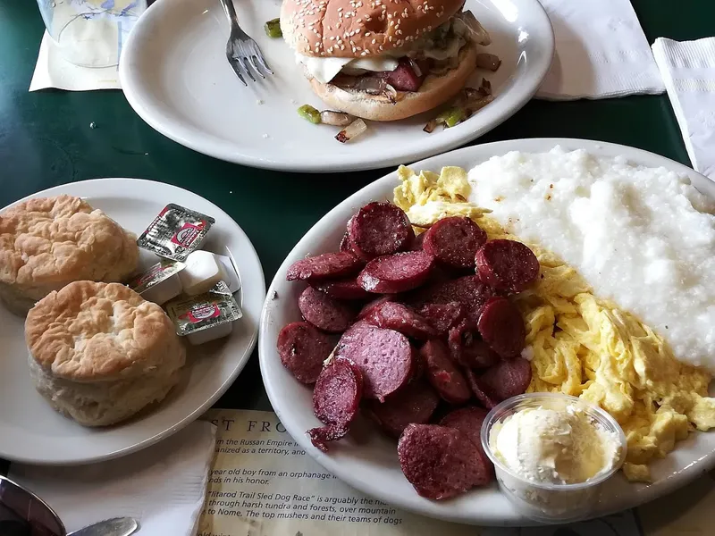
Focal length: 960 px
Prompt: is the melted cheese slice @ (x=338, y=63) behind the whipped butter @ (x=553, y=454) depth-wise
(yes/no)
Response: yes

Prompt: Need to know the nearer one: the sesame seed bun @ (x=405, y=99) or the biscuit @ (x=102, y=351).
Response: the biscuit

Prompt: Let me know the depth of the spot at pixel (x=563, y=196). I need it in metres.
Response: ~0.503 m

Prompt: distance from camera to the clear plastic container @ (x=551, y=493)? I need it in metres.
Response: ~0.397 m

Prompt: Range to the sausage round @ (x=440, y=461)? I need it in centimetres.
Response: ~42.4 cm

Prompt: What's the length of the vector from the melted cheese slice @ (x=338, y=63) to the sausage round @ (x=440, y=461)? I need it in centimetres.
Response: ~31.3 cm

